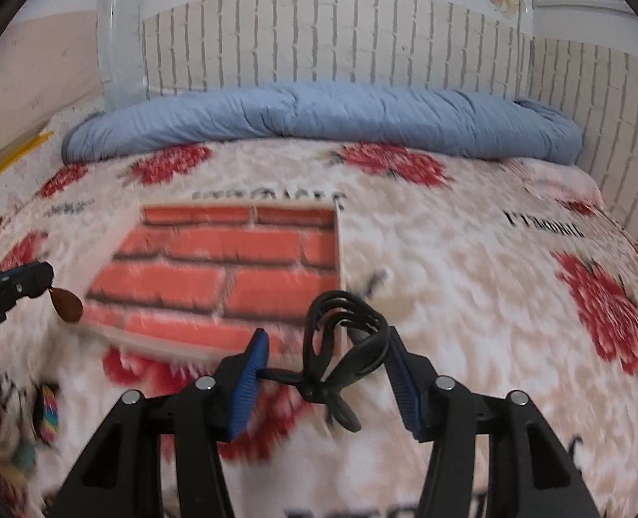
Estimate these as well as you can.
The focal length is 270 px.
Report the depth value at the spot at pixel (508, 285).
0.281 metres.
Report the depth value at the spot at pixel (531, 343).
0.214 metres.
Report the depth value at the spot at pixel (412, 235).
0.355 metres.
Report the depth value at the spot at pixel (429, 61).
0.828 metres.
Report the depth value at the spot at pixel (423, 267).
0.307 metres.
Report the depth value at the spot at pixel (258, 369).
0.097 metres.
